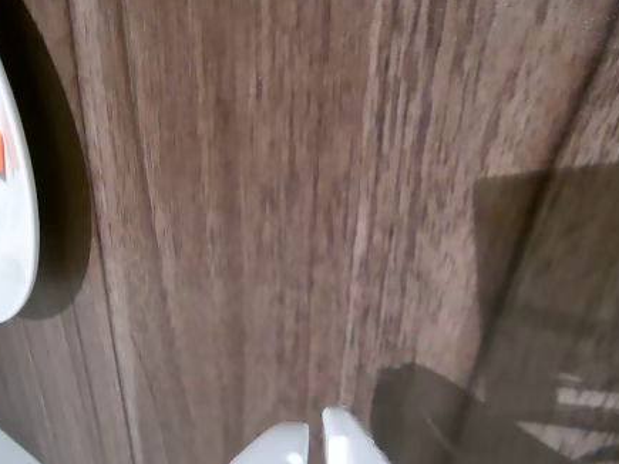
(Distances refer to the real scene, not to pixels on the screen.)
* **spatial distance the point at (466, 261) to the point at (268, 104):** 60 mm
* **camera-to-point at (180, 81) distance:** 136 mm
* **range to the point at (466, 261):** 111 mm
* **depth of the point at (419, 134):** 107 mm
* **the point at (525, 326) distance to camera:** 109 mm
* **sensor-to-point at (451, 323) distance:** 118 mm
